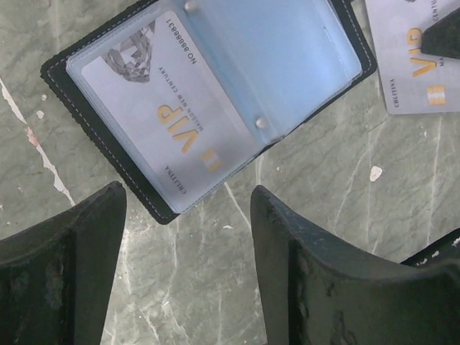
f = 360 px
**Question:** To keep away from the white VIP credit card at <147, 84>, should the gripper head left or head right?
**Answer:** Right.

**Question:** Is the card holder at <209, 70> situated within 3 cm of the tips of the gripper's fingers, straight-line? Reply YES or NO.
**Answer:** NO.

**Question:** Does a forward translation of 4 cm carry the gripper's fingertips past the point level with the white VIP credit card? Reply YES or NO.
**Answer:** NO.

